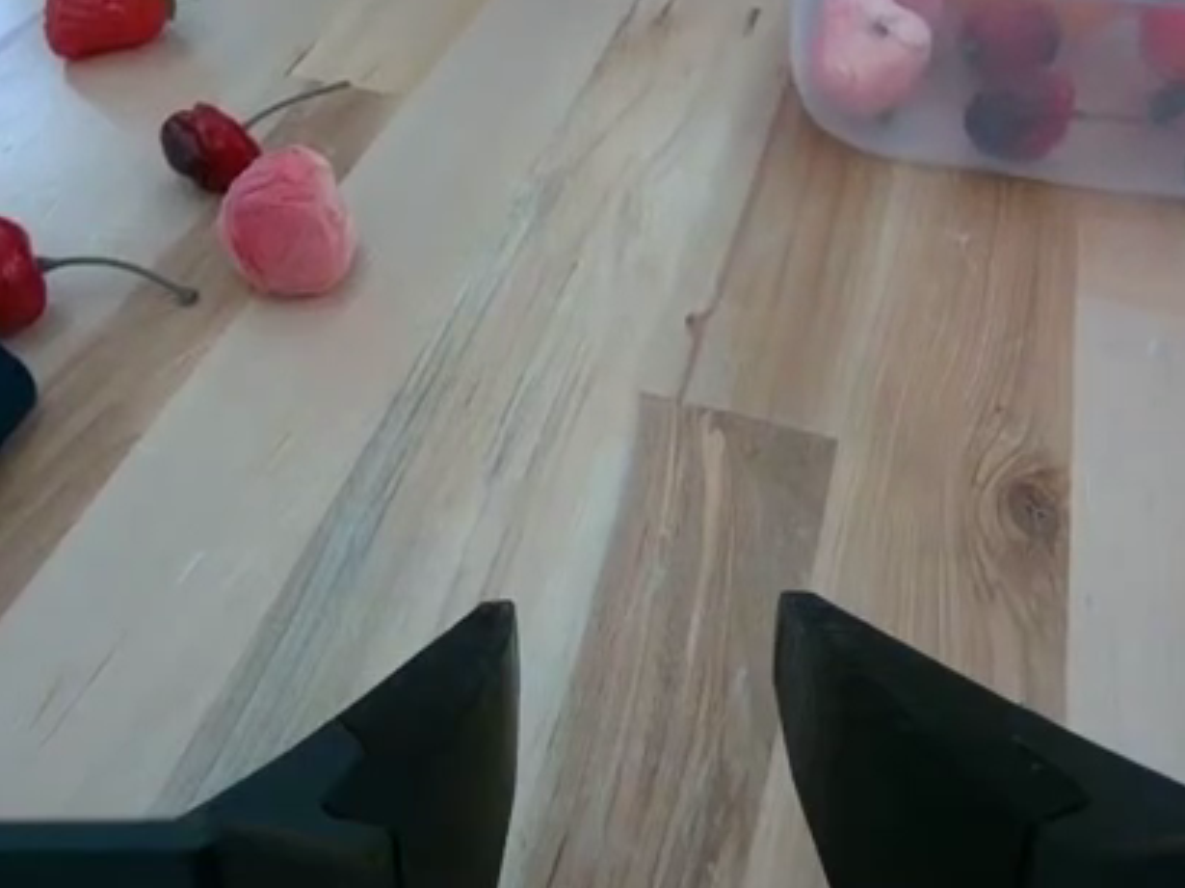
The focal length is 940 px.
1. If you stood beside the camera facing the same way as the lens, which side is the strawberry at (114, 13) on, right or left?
Left.
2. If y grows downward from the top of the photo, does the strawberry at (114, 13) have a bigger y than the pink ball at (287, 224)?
No.
